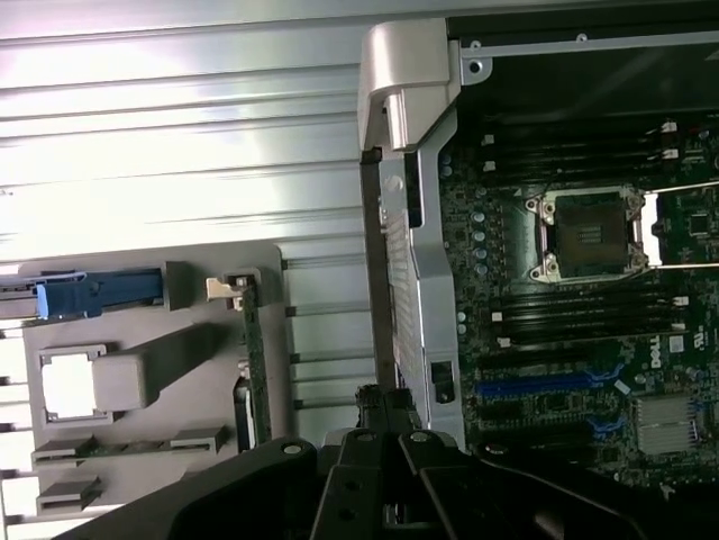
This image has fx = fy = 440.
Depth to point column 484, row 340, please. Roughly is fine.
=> 35 cm
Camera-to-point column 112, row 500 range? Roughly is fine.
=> 36 cm
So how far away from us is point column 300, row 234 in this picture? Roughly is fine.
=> 37 cm
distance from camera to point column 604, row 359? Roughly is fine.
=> 35 cm
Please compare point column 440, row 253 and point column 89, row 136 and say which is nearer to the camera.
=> point column 440, row 253
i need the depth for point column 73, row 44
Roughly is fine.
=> 36 cm
